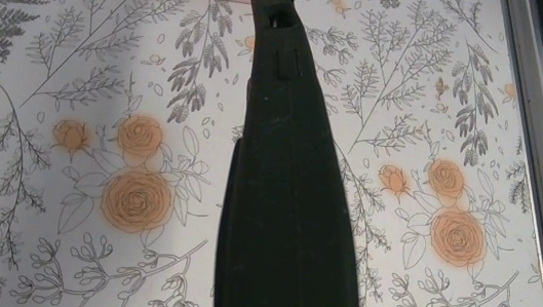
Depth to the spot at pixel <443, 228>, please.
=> 28.6 centimeters
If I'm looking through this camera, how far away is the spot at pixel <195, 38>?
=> 30.9 centimeters
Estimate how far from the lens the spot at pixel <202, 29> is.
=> 31.4 centimeters
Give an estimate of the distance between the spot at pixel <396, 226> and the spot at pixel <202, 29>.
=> 18.6 centimeters
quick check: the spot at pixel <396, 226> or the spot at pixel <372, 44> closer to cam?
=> the spot at pixel <396, 226>
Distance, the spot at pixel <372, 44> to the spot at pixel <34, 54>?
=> 23.0 centimeters
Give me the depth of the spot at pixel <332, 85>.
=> 31.5 centimeters
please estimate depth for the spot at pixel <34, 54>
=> 28.2 centimeters
